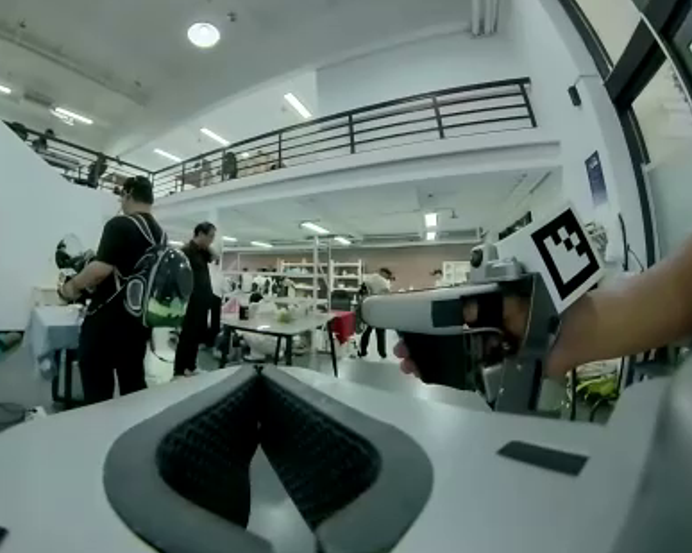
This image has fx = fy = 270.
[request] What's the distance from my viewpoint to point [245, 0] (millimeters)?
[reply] about 3697 millimeters
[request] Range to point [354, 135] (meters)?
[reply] about 4.835 meters
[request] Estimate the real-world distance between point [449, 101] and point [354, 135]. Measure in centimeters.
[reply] about 186.3 centimeters
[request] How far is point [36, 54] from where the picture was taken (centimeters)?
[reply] about 225.6 centimeters
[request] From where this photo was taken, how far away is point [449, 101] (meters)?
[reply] about 4.425 meters
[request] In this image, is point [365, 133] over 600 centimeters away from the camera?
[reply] no
